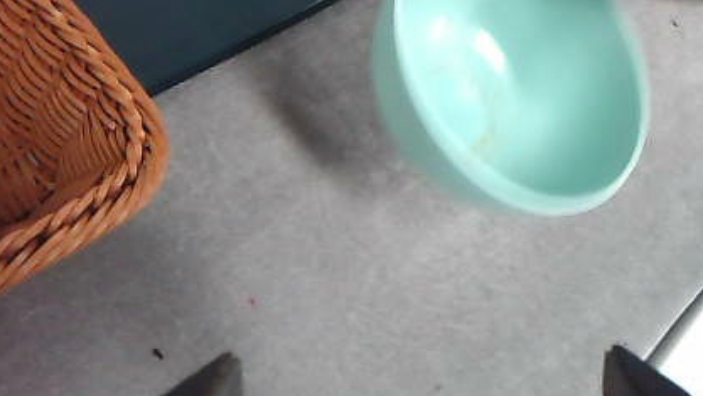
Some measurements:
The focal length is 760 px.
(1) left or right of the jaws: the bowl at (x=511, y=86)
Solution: Right for the bowl at (x=511, y=86).
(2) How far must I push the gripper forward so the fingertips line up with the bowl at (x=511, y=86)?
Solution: Close to 10.3 in.
